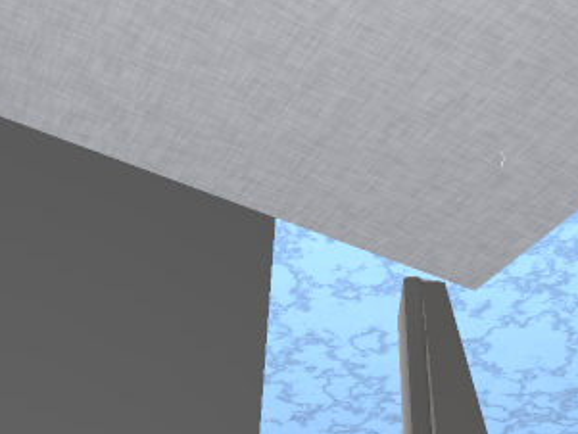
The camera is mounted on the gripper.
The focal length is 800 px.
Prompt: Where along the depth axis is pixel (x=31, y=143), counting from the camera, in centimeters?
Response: 75.9

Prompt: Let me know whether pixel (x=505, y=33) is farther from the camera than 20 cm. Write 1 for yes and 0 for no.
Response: 1

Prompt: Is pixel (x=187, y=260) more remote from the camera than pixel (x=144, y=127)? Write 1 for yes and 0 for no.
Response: 1

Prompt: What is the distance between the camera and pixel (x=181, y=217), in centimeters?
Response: 79.4

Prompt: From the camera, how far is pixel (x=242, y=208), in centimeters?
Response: 84.1

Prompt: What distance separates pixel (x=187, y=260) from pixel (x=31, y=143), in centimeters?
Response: 18.2

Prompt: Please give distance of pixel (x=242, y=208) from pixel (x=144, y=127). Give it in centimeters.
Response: 47.3

